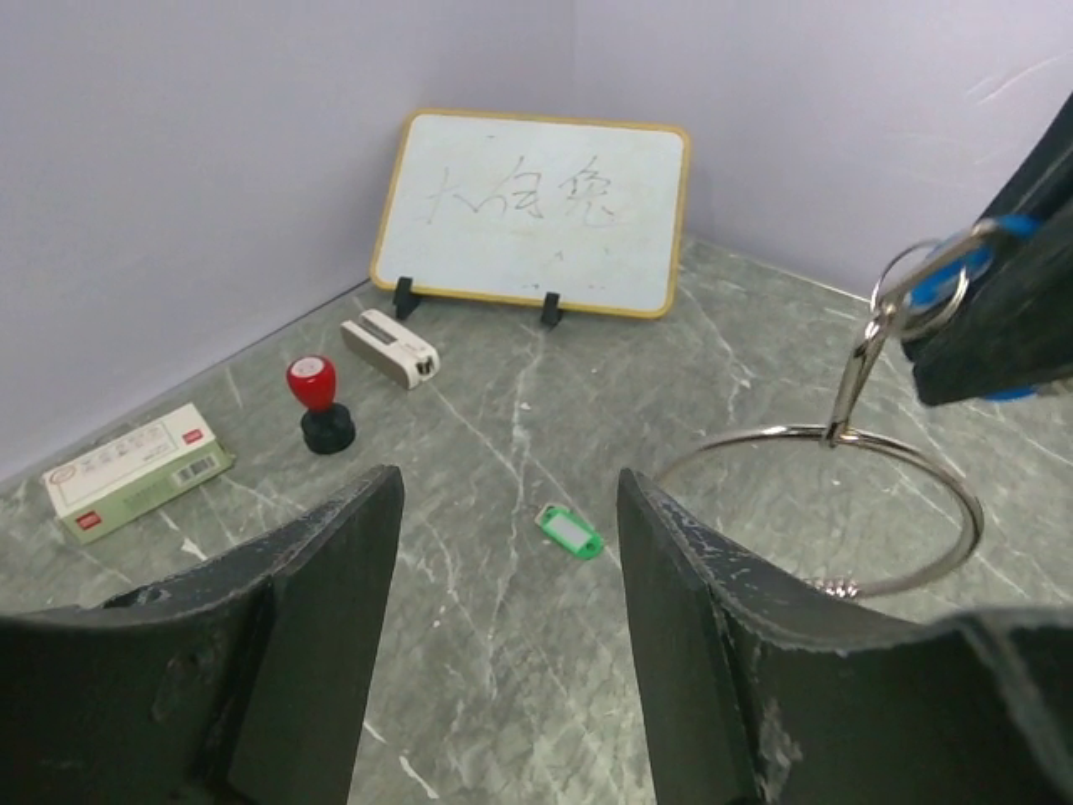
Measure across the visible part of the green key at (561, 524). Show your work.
Real span ~ 5.2 cm
Opposite edges: (541, 510), (599, 552)
Apparent span = sqrt((599 - 541)**2 + (552 - 510)**2) = 72 px
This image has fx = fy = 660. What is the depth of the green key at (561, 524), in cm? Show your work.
Distance = focal length * real span / apparent span = 660 * 5.2 / 72 = 47.7 cm
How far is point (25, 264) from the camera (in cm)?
48.0
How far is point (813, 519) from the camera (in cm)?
46.6
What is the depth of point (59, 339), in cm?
52.1
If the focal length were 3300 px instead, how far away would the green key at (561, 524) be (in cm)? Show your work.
Distance = focal length * real span / apparent span = 3300 * 5.2 / 72 = 238.3 cm
